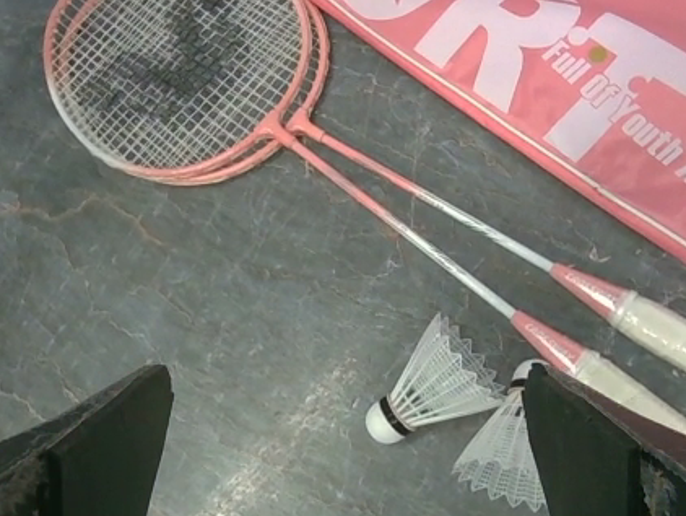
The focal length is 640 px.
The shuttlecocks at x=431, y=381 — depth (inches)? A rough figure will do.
14
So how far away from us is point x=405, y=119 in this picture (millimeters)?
459
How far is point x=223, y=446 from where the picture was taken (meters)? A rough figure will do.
0.40
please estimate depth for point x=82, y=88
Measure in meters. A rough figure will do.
0.52
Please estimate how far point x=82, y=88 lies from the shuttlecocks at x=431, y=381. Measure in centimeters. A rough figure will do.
37
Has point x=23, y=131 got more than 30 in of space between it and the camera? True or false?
false
